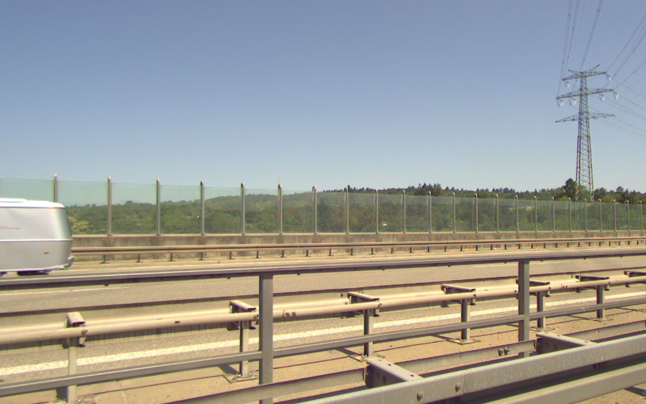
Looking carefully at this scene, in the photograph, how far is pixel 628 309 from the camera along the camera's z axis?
7020 mm

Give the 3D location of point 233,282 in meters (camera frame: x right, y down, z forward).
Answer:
(-2.28, 2.01, 12.53)

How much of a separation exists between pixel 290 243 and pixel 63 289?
44.2ft

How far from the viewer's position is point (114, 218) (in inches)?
544

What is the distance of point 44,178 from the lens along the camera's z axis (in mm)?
20659

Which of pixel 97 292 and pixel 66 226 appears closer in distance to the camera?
pixel 97 292

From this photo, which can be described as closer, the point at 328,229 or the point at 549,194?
the point at 328,229

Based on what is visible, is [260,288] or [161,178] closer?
[260,288]

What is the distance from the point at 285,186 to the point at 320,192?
2.15 metres

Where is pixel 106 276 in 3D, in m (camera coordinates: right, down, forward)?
(-6.31, 2.09, 14.50)

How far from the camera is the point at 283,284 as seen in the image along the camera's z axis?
1190cm

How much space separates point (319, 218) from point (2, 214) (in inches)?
617

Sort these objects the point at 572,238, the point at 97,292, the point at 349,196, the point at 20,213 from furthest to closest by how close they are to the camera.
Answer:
the point at 572,238 > the point at 349,196 > the point at 20,213 > the point at 97,292

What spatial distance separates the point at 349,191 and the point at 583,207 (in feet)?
71.6

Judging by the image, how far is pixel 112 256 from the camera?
13.8 metres

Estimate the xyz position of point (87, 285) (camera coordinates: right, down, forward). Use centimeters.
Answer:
(-580, 200, 1225)

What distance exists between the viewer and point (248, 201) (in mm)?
24550

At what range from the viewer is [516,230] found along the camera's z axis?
3322 cm

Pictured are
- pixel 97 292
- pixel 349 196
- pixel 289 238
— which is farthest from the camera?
pixel 349 196

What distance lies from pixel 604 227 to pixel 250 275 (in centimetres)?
3522

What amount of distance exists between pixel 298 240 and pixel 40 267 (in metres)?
12.3

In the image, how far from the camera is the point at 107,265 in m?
14.5

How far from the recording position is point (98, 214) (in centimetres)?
1365
